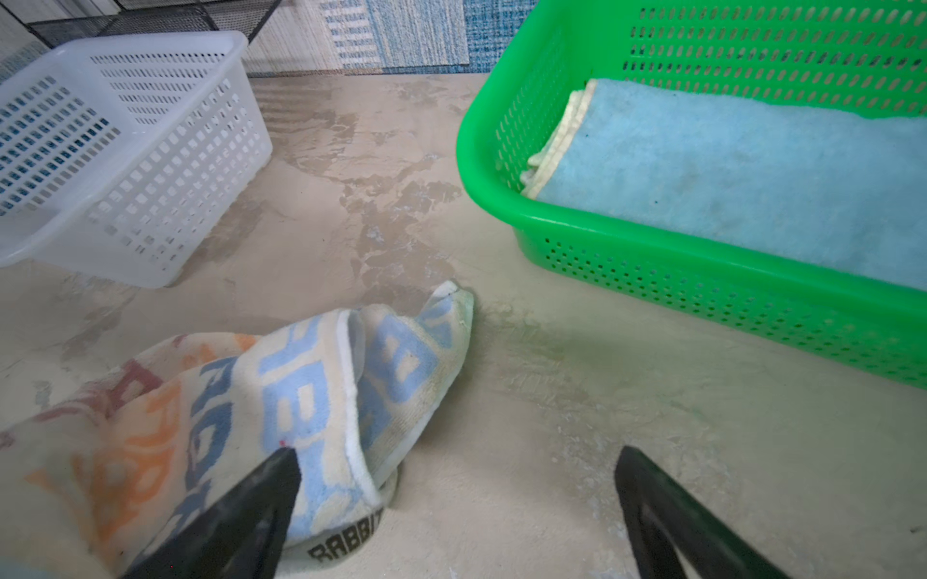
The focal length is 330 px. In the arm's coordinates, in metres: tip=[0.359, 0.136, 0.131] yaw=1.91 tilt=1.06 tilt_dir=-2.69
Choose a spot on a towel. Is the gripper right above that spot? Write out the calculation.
Towel: pixel (352, 405)
Going straight down, the gripper lands at: (493, 491)
Error right in the picture ~ -0.057 m
Error up in the picture ~ 0.031 m
Picture right, in the arm's axes = (cos(yaw), sin(yaw)) = (cos(1.91), sin(1.91)) = (-0.333, 0.943)
Picture up, in the arm's axes = (-sin(yaw), cos(yaw)) = (-0.943, -0.333)
Move = error right * picture right + error up * picture up = -0.057 * (-0.333, 0.943) + 0.031 * (-0.943, -0.333) = (-0.010, -0.064) m
New position = tip + move = (0.359, 0.136) + (-0.010, -0.064) = (0.349, 0.072) m
Length of the move = sqrt((-0.010)**2 + (-0.064)**2) = 0.065 m
Lined up (within 0.02 m)? 0.065 >= 0.02, so no
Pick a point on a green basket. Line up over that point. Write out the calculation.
Green basket: pixel (796, 53)
Going straight down, the gripper lands at: (493, 491)
Error right in the picture ~ 0.253 m
Error up in the picture ~ 0.261 m
Picture right, in the arm's axes = (cos(yaw), sin(yaw)) = (cos(1.91), sin(1.91)) = (-0.333, 0.943)
Picture up, in the arm's axes = (-sin(yaw), cos(yaw)) = (-0.943, -0.333)
Move = error right * picture right + error up * picture up = 0.253 * (-0.333, 0.943) + 0.261 * (-0.943, -0.333) = (-0.330, 0.152) m
New position = tip + move = (0.359, 0.136) + (-0.330, 0.152) = (0.029, 0.288) m
Length of the move = sqrt((-0.330)**2 + 0.152**2) = 0.363 m
Lined up to begin with (within 0.02 m)? 0.363 >= 0.02, so no
